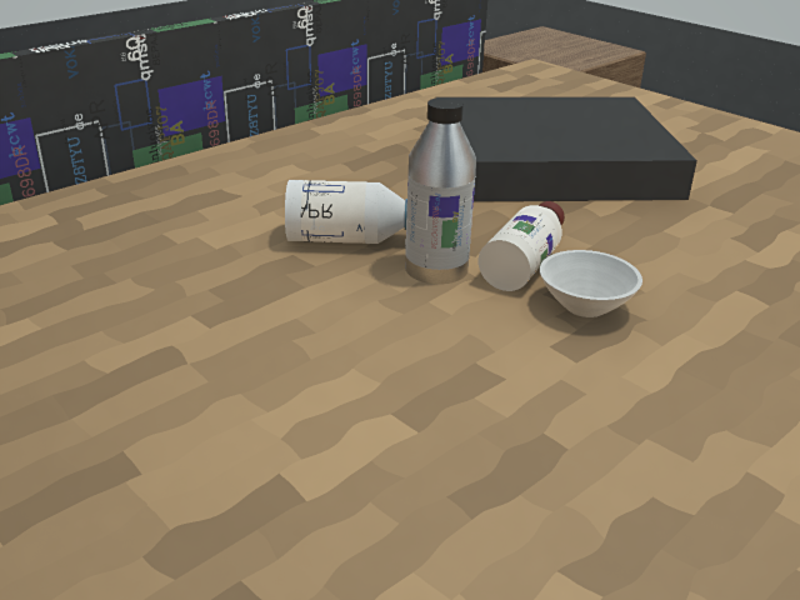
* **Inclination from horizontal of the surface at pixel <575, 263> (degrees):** 58°
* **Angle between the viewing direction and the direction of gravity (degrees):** 59°
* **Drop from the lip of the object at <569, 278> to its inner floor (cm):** 3.1 centimetres
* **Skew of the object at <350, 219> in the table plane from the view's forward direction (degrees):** 90°
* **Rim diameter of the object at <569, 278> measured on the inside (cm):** 7.8 centimetres
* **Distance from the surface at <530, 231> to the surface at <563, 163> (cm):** 17.9 centimetres
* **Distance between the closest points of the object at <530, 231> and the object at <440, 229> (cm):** 1.3 centimetres
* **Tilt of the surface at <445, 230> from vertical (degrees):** 0°
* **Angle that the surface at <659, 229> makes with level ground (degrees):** 0°
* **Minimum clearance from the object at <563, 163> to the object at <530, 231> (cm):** 7.8 centimetres
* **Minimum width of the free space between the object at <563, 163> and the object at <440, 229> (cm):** 12.0 centimetres
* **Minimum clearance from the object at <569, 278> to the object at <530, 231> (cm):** 0.8 centimetres
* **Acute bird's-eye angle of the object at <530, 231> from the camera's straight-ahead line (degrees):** 27°
